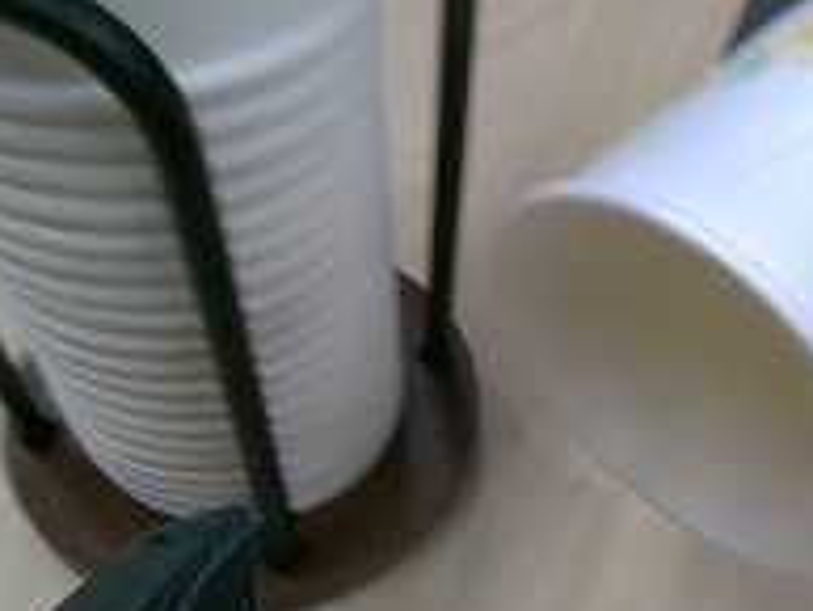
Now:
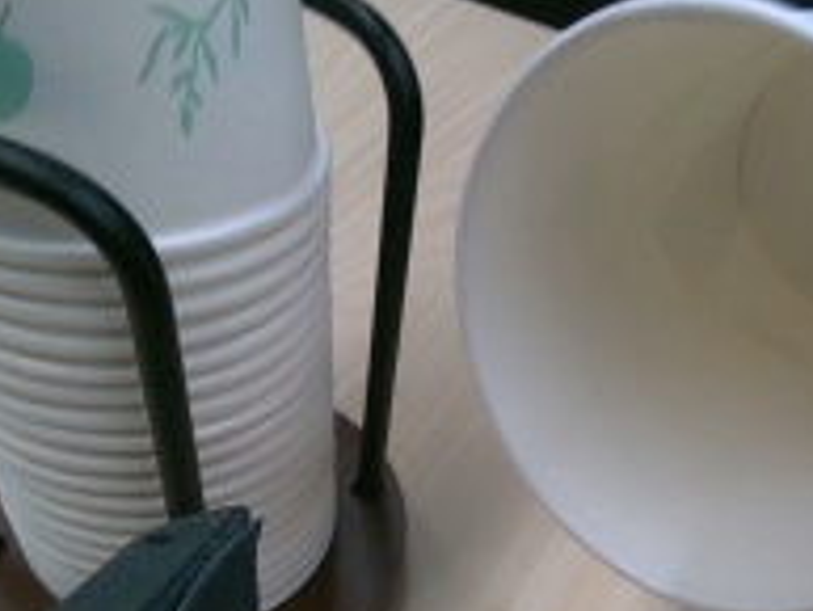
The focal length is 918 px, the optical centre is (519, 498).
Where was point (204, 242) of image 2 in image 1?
[238, 76]
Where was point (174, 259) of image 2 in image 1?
[205, 98]
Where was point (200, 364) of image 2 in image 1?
[244, 225]
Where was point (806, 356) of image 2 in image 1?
out of view
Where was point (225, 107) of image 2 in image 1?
out of view
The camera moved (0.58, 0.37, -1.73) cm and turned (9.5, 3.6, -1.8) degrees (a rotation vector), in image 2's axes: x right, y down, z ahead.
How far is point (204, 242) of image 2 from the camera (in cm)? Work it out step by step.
In image 1: (238, 76)
Lens distortion: small
Without the rotation = (238, 76) rotated by (-9.5, -3.6, 1.8) degrees = (203, 233)
Parallax in y = 233 - 242 = -9 px, too small to triangulate
Depth by eye ≈ 13.7 cm
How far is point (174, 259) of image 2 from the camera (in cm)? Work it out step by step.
In image 1: (205, 98)
Lens distortion: small
Without the rotation = (205, 98) rotated by (-9.5, -3.6, 1.8) degrees = (169, 252)
Parallax in y = 252 - 259 = -7 px, too small to triangulate
Depth by eye ≈ 13.7 cm
